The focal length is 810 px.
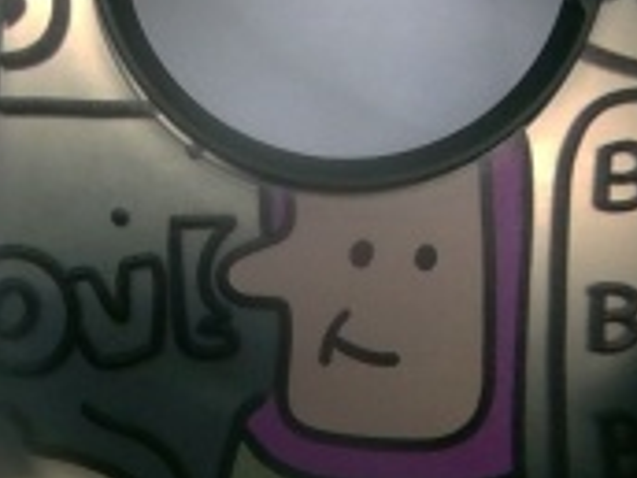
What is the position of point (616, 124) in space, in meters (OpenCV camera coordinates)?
(0.028, -0.011, 0.079)

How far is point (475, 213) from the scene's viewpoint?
0.08 metres

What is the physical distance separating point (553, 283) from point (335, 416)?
24 millimetres

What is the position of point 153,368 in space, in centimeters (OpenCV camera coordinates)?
(-1.6, 1.2, 7.5)

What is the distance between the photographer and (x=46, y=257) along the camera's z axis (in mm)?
74

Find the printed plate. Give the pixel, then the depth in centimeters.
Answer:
(387, 313), 7.7 centimeters

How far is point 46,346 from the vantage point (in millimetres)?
74

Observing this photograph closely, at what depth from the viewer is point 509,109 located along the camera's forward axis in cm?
7.8

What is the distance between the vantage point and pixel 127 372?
74 millimetres

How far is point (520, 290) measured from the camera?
0.256 feet

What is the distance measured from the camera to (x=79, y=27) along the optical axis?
7.6 centimetres

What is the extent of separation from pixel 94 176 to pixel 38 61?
12 millimetres

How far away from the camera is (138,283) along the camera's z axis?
0.07 meters

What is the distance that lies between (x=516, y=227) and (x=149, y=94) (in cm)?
3.7
